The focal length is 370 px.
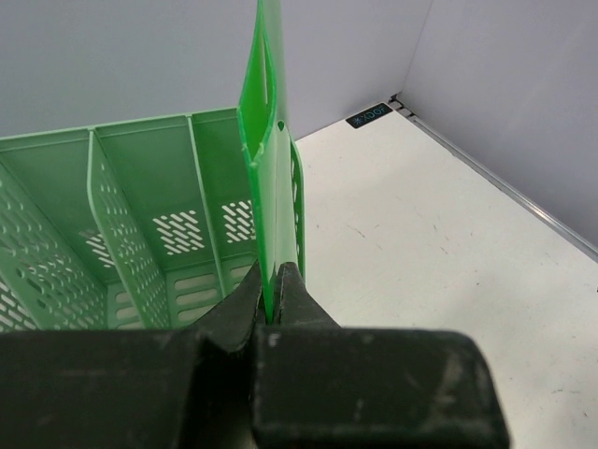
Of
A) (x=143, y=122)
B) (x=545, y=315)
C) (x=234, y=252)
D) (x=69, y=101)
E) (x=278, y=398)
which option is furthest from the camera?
(x=545, y=315)

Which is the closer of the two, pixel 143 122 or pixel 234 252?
pixel 143 122

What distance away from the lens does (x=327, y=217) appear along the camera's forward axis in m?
0.60

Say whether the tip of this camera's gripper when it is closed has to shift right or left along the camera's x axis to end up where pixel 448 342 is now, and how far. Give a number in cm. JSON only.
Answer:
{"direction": "right", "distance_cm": 2.0}

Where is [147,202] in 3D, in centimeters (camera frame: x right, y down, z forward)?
(-15.1, -2.7, 38.2)

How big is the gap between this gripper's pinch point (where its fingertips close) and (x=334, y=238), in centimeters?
43.7

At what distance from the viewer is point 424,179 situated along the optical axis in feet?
2.18

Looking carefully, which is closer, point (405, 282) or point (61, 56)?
point (61, 56)

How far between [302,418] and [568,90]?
2.362ft

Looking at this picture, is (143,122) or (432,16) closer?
(143,122)

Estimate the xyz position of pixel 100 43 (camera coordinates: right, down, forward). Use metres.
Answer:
(-0.202, -0.194, 0.382)

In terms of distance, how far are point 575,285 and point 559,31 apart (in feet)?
1.25

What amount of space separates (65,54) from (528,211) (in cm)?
71.0

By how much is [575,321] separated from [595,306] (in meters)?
0.05

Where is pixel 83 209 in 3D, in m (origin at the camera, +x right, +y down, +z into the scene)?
(-0.212, -0.019, 0.371)

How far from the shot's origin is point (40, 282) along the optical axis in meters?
0.33

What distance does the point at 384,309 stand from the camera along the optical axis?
517 millimetres

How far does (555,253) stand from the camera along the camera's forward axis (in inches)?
23.01

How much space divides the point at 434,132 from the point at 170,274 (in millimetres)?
593

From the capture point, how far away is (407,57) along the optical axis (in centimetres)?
74.6

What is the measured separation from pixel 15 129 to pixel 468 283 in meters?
0.61

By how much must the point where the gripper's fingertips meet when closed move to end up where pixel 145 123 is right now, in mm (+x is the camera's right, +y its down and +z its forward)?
(-118, -105, 159)

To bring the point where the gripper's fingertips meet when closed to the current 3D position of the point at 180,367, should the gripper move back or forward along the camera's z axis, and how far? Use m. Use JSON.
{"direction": "back", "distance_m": 0.111}

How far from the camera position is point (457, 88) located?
70.8 centimetres

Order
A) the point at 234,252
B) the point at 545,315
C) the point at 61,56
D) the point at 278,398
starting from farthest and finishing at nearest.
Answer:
the point at 545,315, the point at 234,252, the point at 61,56, the point at 278,398

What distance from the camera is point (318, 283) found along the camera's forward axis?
53.4 centimetres

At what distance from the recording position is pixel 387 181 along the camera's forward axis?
655mm
